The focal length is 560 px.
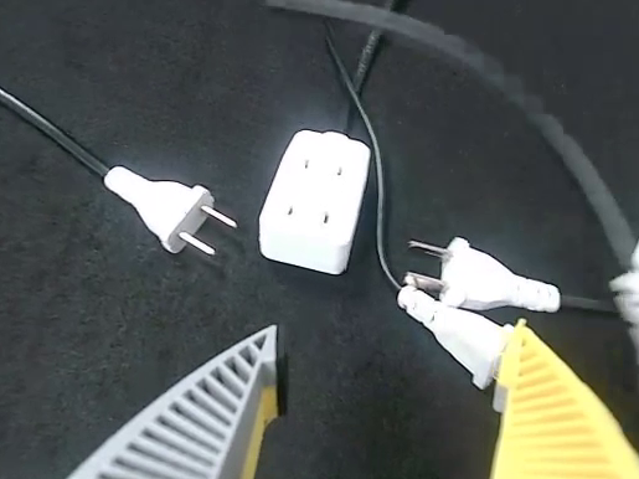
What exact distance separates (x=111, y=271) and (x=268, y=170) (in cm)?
6.8

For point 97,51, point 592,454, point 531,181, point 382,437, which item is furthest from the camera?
point 97,51

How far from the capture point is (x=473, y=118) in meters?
0.23

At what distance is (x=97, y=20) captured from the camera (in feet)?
0.82

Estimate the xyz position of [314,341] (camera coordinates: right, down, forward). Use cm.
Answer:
(-0.2, 3.4, 18.6)

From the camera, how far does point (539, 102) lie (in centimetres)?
23.8

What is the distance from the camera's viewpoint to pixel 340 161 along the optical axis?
0.20 meters

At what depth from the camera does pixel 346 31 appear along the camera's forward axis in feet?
0.83

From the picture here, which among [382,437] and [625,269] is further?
[625,269]

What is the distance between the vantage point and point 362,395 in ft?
0.59

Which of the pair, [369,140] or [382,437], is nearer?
[382,437]

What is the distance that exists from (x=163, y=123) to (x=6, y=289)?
0.08 metres

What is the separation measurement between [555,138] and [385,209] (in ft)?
0.26

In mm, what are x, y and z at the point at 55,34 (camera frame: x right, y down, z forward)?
(-114, -89, 245)

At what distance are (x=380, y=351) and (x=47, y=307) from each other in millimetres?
112

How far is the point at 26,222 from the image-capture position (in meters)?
0.20

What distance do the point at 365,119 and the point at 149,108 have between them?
8.7 cm

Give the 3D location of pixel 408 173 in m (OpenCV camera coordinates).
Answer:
(0.035, -0.026, 0.219)

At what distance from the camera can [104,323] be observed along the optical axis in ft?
0.61

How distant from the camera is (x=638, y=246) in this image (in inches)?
8.19

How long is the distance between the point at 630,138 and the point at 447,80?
3.03 inches

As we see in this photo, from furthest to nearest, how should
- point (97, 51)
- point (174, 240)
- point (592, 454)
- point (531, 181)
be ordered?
point (97, 51) > point (531, 181) > point (174, 240) > point (592, 454)

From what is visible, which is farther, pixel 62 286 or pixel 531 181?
pixel 531 181
